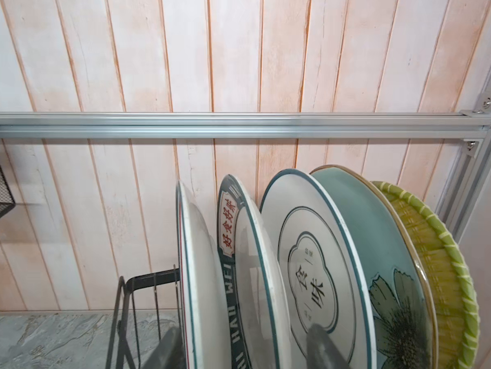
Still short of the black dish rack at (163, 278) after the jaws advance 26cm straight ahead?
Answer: no
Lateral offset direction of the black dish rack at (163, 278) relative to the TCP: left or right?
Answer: left
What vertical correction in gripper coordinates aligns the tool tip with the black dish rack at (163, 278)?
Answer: down by 15.2cm
